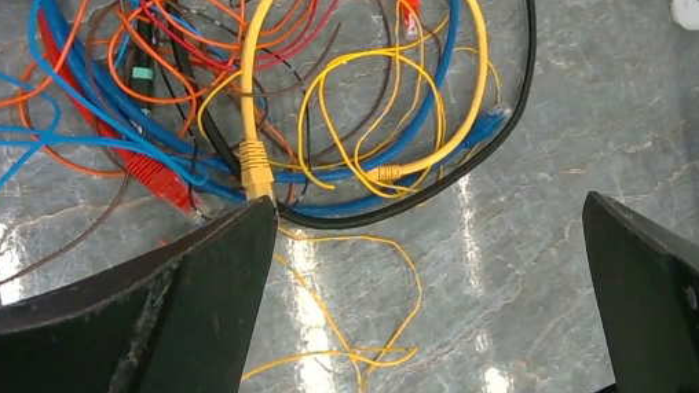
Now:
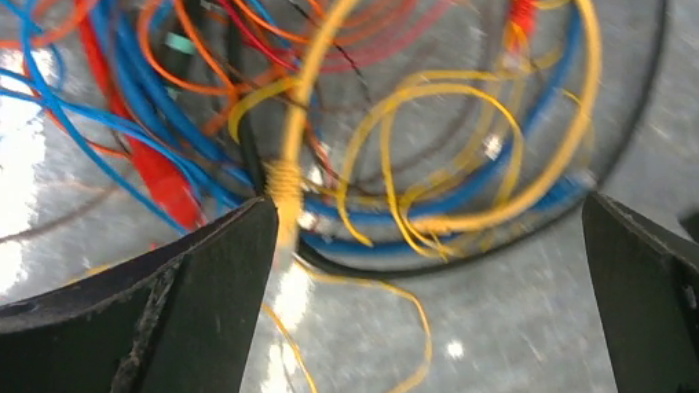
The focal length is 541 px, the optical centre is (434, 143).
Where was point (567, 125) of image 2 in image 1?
[475, 73]
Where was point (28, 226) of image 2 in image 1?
[56, 248]
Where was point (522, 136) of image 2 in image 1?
[437, 90]
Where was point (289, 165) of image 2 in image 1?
[251, 140]
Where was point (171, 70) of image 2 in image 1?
[140, 92]
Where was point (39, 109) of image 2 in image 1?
[42, 151]
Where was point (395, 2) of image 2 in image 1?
[301, 8]
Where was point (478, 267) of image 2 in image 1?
[438, 205]
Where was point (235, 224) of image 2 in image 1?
on the gripper
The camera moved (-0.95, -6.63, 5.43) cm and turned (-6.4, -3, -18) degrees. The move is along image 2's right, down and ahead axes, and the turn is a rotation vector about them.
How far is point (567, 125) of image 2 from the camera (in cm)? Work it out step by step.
In image 1: (475, 73)
Lens distortion: small
With the camera's turn undone = (475, 73) rotated by (6.4, 3, 18) degrees = (534, 32)
Shift in y = 32 - 125 = -93 px
Pixels from centre = 32 - 143 = -111 px
Depth = (focal length * move down - pixels from centre * move ahead) / shift = (541 * (-6.63) - (-111) * 5.43) / (-93) = (-3586.83 - (-602.73)) / (-93) = -2984.1 / (-93) = 32.1 cm
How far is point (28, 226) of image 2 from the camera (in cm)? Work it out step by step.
In image 1: (56, 248)
Lens distortion: small
With the camera's turn undone = (56, 248) rotated by (6.4, 3, 18) degrees = (93, 72)
Shift in y = 72 - 226 = -154 px
Pixels from centre = 72 - 143 = -71 px
Depth = (focal length * move down - pixels from centre * move ahead) / shift = (541 * (-6.63) - (-71) * 5.43) / (-154) = (-3586.83 - (-385.53)) / (-154) = -3201.3 / (-154) = 20.8 cm
